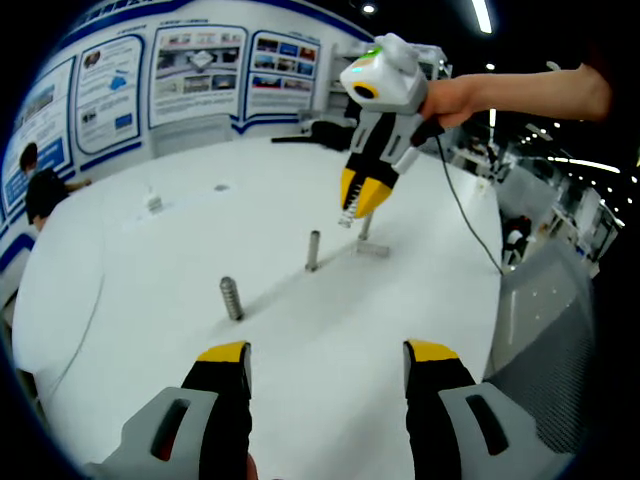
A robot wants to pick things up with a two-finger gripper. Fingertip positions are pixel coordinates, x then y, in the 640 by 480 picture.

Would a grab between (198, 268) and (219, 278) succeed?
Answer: No

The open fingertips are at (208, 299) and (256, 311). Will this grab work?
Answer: Yes

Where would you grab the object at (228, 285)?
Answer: [[215, 306], [250, 296]]

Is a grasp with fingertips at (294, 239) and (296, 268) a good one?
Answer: No

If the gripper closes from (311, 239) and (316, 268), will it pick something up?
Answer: Yes

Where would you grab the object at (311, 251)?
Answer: [[293, 255], [330, 249]]

